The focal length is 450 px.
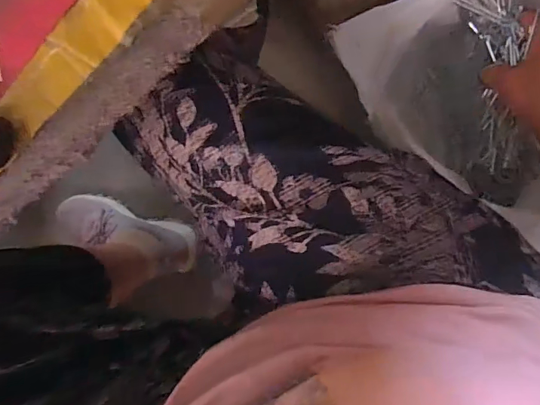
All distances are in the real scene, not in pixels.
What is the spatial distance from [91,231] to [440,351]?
0.657m

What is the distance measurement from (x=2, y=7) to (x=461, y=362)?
0.283 metres

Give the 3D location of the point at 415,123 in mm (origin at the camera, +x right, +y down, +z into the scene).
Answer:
(236, -131, 710)

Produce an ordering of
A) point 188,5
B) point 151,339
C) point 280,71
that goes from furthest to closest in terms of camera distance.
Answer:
point 280,71 → point 151,339 → point 188,5

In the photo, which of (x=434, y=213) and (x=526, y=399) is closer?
(x=526, y=399)

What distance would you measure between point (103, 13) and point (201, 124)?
0.434 feet

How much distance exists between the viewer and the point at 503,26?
465 millimetres

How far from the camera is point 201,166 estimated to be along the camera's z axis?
0.328m

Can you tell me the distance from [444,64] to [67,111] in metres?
0.636

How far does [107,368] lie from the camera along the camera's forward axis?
1.346 feet

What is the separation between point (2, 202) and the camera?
21.9cm

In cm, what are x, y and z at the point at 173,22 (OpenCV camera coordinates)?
(-4.1, -7.8, 18.6)

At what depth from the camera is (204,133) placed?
319 millimetres

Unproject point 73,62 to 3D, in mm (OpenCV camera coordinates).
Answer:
(-88, -63, 197)

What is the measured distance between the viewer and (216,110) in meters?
0.315

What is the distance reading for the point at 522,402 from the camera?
19.3 centimetres

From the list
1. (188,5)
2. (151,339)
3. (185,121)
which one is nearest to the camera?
(188,5)

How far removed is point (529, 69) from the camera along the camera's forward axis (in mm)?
441

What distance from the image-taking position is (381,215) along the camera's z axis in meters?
0.324

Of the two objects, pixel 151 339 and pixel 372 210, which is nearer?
pixel 372 210

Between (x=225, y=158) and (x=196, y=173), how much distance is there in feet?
0.088

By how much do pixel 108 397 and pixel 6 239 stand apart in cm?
40.1
